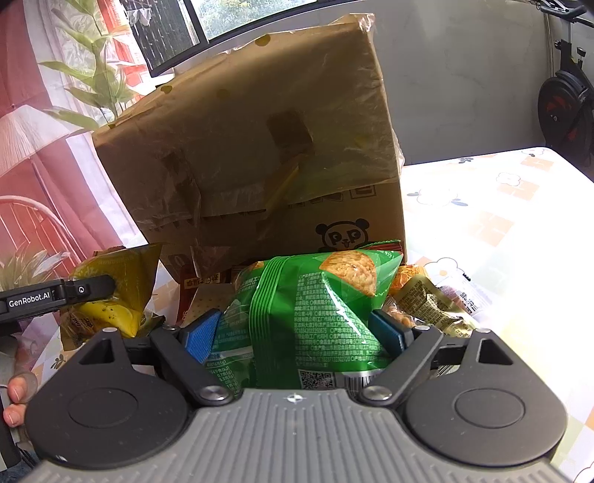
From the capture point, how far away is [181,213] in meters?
0.265

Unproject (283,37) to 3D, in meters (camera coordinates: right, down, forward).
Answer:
(-0.008, -0.135, 0.142)

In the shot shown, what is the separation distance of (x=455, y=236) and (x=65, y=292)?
358mm

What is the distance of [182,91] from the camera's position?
17.4 centimetres

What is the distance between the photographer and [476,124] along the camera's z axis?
1.226 m

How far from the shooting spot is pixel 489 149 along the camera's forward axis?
1.293 m

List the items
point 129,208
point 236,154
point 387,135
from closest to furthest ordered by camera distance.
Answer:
point 387,135
point 236,154
point 129,208

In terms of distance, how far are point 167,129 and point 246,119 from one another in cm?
7.2

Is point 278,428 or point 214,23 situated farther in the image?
point 214,23

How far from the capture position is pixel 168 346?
2.99 inches

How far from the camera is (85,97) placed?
47.0 centimetres

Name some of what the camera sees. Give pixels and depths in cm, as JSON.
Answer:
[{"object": "green cracker bag", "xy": [316, 304], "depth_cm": 10.9}]

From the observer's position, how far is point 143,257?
235mm

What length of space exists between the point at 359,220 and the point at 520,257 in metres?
0.170

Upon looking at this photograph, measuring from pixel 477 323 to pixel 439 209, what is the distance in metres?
0.172

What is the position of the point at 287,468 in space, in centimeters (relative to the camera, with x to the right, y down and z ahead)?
(-0.1, 3.8, 3.6)

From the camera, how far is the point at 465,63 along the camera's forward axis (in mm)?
1025

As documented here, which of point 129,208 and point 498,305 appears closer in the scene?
point 498,305
